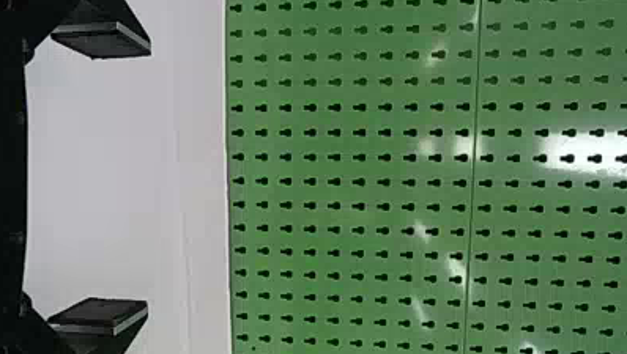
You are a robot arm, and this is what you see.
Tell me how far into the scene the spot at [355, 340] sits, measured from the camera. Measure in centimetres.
Its depth is about 72.4 cm.
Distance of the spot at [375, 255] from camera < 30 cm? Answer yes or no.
No
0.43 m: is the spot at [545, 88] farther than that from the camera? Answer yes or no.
Yes
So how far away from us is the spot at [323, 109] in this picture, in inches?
About 26.8 in from the camera.
